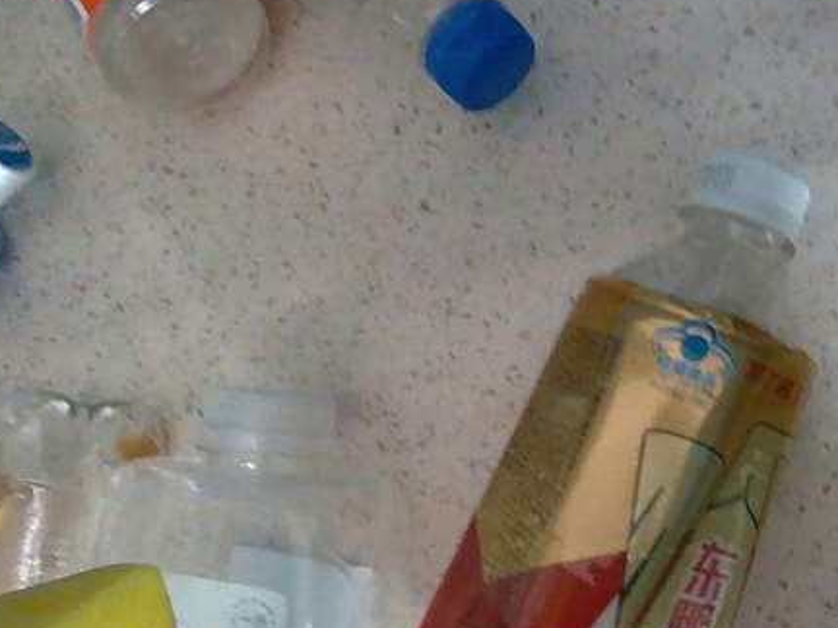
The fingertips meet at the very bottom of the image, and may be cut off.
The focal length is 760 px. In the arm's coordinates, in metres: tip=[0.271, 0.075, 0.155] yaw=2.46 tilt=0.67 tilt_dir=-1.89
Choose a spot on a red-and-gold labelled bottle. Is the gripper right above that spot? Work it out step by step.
Red-and-gold labelled bottle: at (646, 565)
Where the gripper would land: (635, 531)
Gap right in the image ~ 0.002 m
Gap up in the image ~ -0.007 m
Image right, in the arm's axes = (cos(yaw), sin(yaw)) = (cos(2.46), sin(2.46)) = (-0.777, 0.630)
Image up, in the arm's axes = (-sin(yaw), cos(yaw)) = (-0.630, -0.777)
Move = gap right * image right + gap up * image up = 0.002 * (-0.777, 0.630) + (-0.007) * (-0.630, -0.777) = (0.003, 0.007) m
Goal = tip + move = (0.271, 0.075) + (0.003, 0.007) = (0.274, 0.082) m
Distance to move = sqrt(0.003**2 + 0.007**2) = 0.008 m
Lined up (within 0.02 m)? 0.008 < 0.02, so yes
